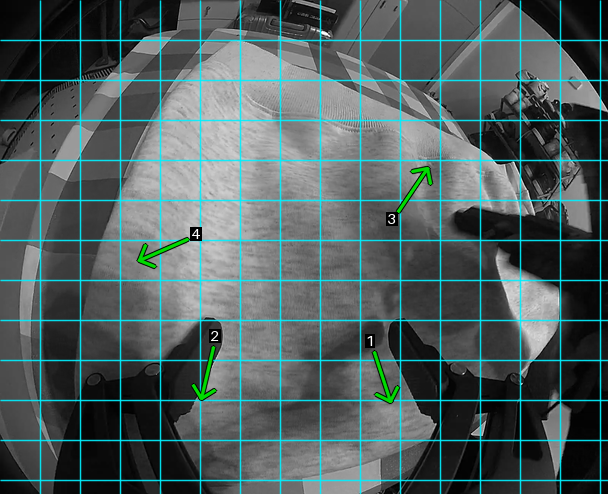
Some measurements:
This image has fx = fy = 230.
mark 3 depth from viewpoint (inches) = 8
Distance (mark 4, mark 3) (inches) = 10
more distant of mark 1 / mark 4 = mark 1
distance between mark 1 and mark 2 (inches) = 4
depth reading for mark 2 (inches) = 4
